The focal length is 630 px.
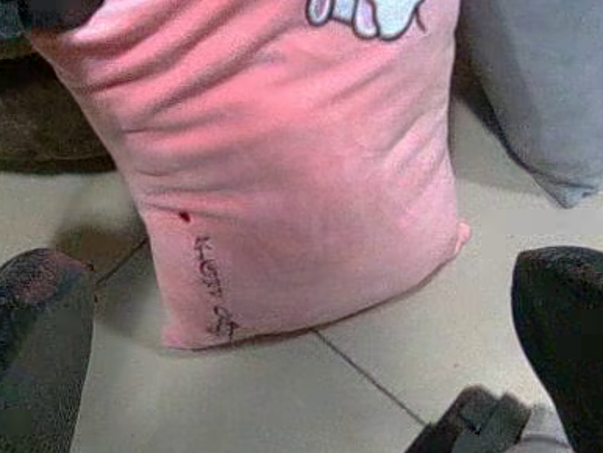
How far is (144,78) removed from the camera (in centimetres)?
34.7

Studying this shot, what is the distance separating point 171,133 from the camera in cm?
37.2

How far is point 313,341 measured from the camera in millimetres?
550

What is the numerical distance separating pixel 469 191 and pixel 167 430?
0.341 m

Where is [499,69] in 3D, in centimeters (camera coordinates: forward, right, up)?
(50.2, 15.1, 12.0)

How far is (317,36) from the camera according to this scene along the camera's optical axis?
33.7cm

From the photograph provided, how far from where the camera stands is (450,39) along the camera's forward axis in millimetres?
404

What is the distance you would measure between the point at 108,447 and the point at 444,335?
29.7 centimetres

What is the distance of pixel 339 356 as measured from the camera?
1.781 feet

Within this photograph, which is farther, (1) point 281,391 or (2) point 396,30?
(1) point 281,391

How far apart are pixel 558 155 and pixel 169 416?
39.5cm

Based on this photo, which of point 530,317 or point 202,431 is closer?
point 530,317

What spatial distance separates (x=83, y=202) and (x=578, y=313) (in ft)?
1.978

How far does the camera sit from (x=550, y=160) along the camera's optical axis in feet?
1.838

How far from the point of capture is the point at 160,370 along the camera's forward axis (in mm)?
549

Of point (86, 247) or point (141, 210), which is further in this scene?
point (86, 247)

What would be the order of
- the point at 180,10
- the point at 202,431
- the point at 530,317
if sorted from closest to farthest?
the point at 530,317, the point at 180,10, the point at 202,431

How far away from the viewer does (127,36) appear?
12.85 inches

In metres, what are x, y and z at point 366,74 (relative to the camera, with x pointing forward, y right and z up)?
(0.362, 0.036, 0.085)

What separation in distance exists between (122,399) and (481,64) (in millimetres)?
407

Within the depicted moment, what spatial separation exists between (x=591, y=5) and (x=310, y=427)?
0.373 m

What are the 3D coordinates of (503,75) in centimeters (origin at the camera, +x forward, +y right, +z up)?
(50.5, 15.5, 11.6)

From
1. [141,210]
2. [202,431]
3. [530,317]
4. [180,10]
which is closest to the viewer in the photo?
[530,317]
